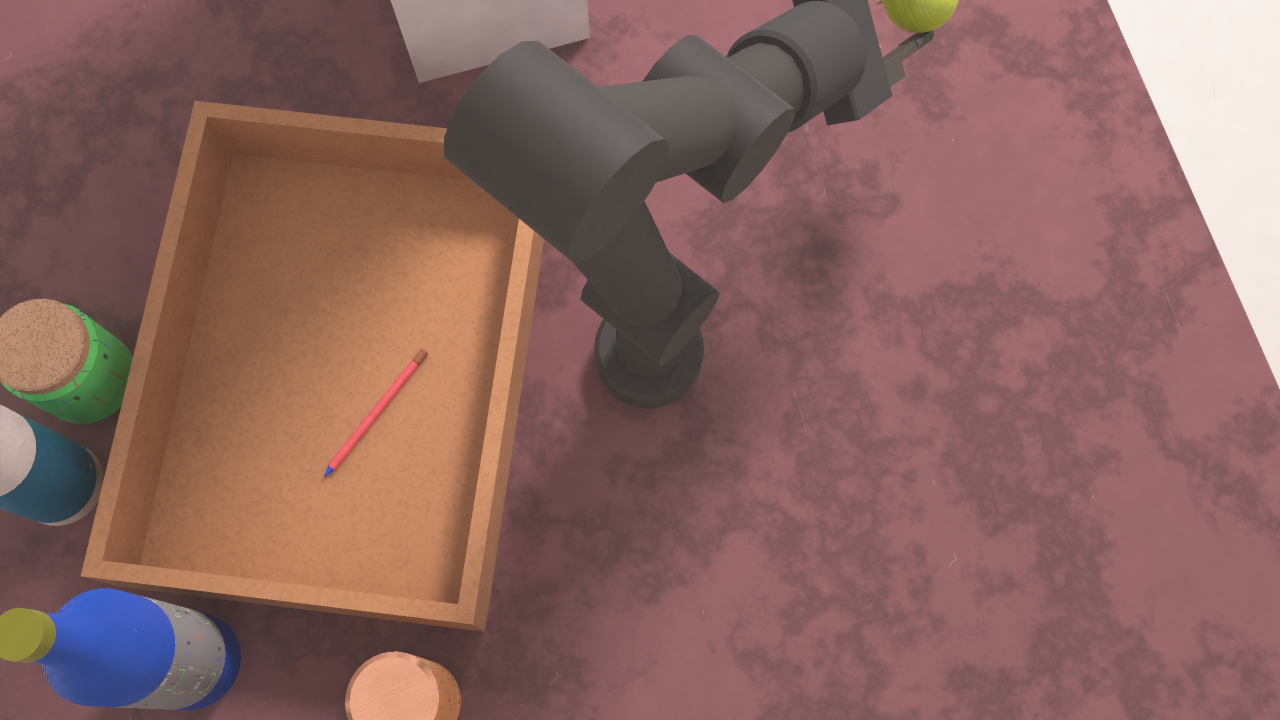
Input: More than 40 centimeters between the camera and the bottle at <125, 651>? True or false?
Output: true
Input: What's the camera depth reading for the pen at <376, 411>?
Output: 106.8 centimeters
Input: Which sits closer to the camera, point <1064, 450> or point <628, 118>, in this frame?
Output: point <628, 118>
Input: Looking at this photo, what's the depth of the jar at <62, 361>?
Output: 98.2 centimeters
